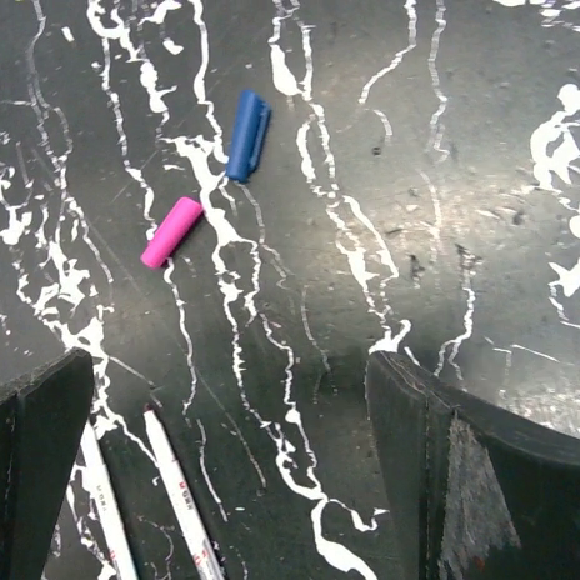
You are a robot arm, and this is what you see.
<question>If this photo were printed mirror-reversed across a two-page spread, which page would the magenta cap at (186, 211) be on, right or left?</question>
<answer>right</answer>
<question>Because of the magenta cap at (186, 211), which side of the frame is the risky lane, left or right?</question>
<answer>left</answer>
